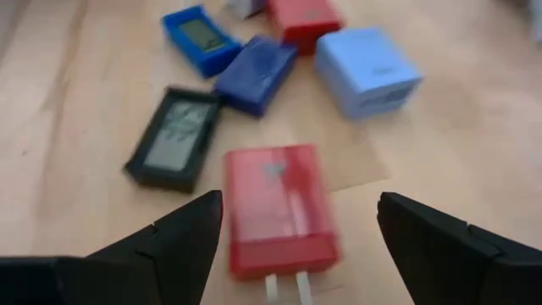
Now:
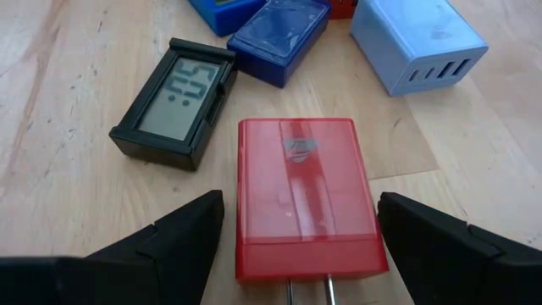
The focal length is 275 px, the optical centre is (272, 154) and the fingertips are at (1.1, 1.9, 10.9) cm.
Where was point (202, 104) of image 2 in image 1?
[195, 139]
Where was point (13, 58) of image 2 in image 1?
[34, 110]
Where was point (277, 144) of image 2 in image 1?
[255, 169]
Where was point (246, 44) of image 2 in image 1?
[226, 87]
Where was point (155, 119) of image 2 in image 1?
[157, 154]
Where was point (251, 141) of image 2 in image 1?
[235, 168]
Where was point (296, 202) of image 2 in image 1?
[273, 211]
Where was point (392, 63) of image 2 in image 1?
[345, 95]
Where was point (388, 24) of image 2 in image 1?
[340, 64]
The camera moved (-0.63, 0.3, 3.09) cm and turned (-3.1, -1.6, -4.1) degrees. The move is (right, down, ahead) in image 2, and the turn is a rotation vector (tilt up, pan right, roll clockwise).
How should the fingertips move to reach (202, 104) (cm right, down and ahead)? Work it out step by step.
In image 1: (195, 139)
Lens distortion: small
Corrected for the turn = (195, 139) rotated by (3.1, 1.6, 4.1) degrees = (205, 119)
Parallax in y = 119 − 104 = 15 px
Pixels from centre = 119 − 154 = -35 px
Depth = (focal length × move down − pixels from centre × move ahead) / parallax = (275 × 0.3 − (-35) × 3.09) / 15 = (82.5 − (-108.15)) / 15 = 190.65 / 15 = 12.7 cm
Right of the camera = (x − centre x) × depth / focal length = (202 − 272) × 12.7 / 275 = -3.2 cm
Down from the camera = (y − centre y) × depth / focal length = (104 − 154) × 12.7 / 275 = -2.3 cm
Offset = (right, down, depth) − fingertips = (-3.2, -2.3, 12.7) − (1.1, 1.9, 10.9) = (-4.3, -4.2, 1.8) cm
If I closed now, would that point be between the fingertips? no
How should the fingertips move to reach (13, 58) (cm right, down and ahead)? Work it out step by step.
In image 1: (34, 110)
Lens distortion: small
Corrected for the turn = (34, 110) rotated by (3.1, 1.6, 4.1) degrees = (49, 79)
Parallax in x = 49 − 13 = 36 px
Pixels from centre = 49 − 272 = -223 px
Depth = (focal length × move right − pixels from centre × move ahead) / parallax = (275 × (-0.63) − (-223) × 3.09) / 36 = (-173.25 − (-689.07)) / 36 = 515.82 / 36 = 14.3 cm
Right of the camera = (x − centre x) × depth / focal length = (13 − 272) × 14.3 / 275 = -13.5 cm
Down from the camera = (y − centre y) × depth / focal length = (58 − 154) × 14.3 / 275 = -5.0 cm
Offset = (right, down, depth) − fingertips = (-13.5, -5.0, 14.3) − (1.1, 1.9, 10.9) = (-14.6, -6.9, 3.4) cm
If I closed now, would that point be between the fingertips? no
